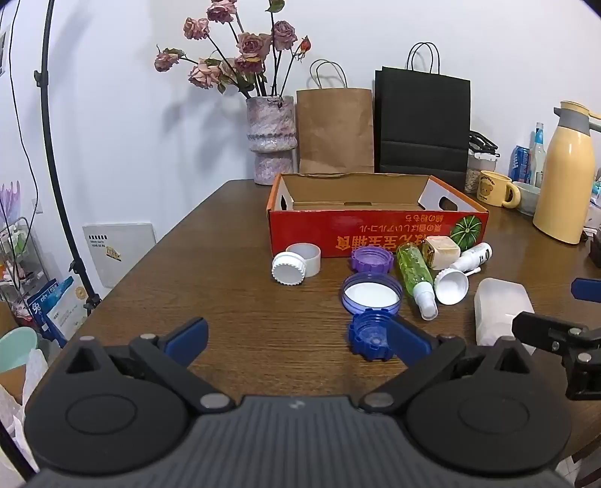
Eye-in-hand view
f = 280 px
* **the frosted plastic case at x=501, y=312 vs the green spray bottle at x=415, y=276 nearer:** The frosted plastic case.
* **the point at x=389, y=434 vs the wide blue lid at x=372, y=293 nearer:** The point at x=389, y=434.
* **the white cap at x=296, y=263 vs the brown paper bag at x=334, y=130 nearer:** The white cap.
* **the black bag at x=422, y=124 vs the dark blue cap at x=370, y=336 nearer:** The dark blue cap.
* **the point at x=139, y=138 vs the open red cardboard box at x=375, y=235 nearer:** The open red cardboard box at x=375, y=235.
